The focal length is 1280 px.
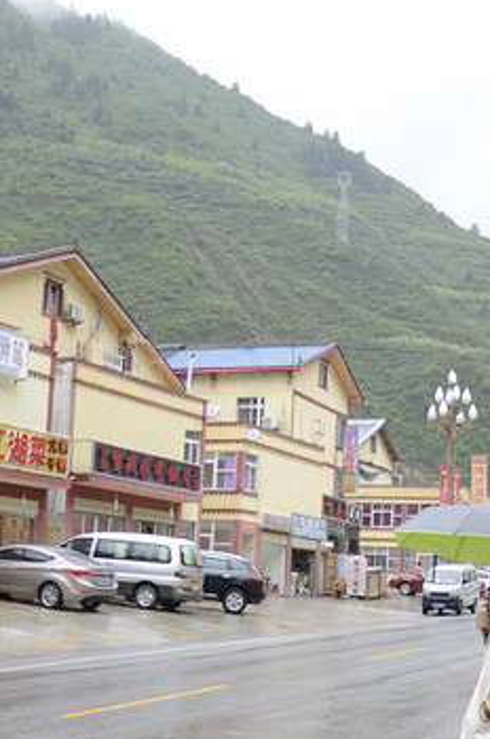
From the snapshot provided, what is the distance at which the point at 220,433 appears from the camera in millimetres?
51475

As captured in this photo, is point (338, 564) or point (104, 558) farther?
point (338, 564)

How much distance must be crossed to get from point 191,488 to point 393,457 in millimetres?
35447

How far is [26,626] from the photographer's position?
1016 inches

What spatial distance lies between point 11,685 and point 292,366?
4198 centimetres

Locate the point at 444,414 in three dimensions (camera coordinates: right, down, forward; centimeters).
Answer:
(677, 154, 4334)

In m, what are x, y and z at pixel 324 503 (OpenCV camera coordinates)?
(3.58, 6.07, 57.80)

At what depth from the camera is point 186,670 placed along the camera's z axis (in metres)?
18.5

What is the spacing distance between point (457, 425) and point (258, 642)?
18060mm

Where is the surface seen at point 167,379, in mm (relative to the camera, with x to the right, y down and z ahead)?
(-3070, 420, 51805)

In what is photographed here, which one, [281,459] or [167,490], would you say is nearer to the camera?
[167,490]

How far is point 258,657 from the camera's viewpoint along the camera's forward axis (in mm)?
21244

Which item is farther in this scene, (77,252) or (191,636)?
(77,252)

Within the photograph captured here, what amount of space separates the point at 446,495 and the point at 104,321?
545 inches

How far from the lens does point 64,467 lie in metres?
38.2

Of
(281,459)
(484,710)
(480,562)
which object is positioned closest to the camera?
(484,710)

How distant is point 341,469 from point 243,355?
280 inches

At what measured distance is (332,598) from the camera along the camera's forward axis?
54423 mm

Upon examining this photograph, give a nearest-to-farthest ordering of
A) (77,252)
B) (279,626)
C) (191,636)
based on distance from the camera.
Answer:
(191,636)
(279,626)
(77,252)

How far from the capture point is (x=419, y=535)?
22.7 feet

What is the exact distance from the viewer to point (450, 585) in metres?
44.4

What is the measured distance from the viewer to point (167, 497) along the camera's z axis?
44017 millimetres

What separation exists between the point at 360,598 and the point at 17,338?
2376cm
